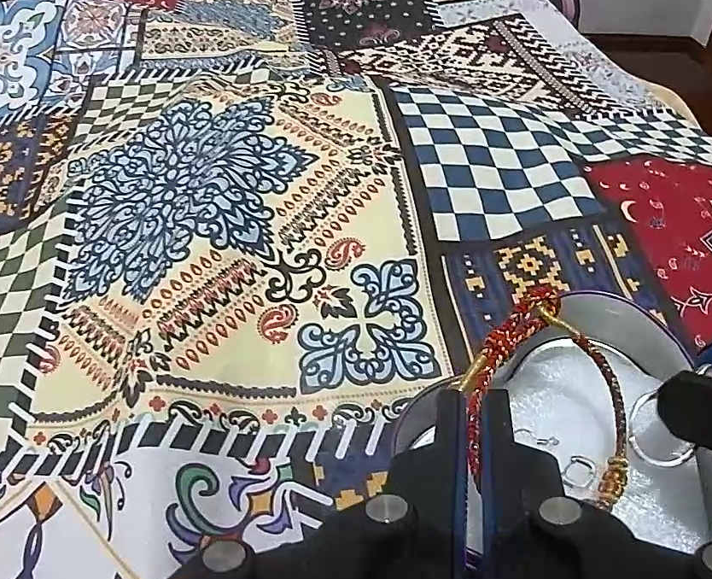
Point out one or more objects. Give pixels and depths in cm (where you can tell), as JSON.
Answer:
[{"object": "patchwork bedspread", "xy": [219, 201], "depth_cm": 21.3}, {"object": "red beaded cord bracelet", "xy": [517, 322]}]

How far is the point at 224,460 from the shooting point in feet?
0.517

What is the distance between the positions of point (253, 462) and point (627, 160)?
0.796 feet

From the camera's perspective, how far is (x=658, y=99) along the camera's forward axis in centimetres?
36.5

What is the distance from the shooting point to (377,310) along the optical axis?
7.84 inches

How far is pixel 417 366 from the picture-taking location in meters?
0.190

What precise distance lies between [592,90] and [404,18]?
22.7 centimetres

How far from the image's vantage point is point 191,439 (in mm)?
153

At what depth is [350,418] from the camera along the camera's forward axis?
0.176 meters

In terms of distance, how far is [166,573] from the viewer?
0.400 ft

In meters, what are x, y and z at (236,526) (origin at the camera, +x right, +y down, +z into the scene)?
(-0.040, 0.071, 0.146)

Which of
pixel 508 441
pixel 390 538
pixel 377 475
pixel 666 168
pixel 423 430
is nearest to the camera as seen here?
pixel 390 538

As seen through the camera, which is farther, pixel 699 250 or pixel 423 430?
pixel 699 250

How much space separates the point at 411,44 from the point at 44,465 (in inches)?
19.01

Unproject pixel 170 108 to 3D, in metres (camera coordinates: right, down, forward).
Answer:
(-0.108, -0.098, 0.270)

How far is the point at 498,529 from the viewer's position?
75 mm

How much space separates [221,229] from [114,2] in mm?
357

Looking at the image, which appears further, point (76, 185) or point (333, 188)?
point (76, 185)
